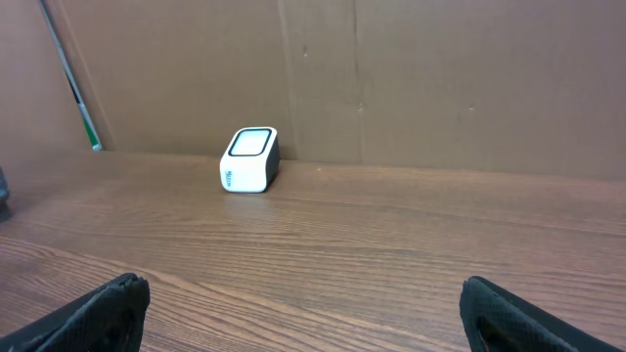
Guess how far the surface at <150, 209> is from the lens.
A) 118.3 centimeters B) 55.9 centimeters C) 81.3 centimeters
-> B
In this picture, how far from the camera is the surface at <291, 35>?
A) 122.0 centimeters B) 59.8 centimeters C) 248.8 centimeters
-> B
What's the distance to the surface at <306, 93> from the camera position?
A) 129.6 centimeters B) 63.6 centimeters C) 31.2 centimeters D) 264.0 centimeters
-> B
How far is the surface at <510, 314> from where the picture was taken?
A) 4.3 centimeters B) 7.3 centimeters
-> B
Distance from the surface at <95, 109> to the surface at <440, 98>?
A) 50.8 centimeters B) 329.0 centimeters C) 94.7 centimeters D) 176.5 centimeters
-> C
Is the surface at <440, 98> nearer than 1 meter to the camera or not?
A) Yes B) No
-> A
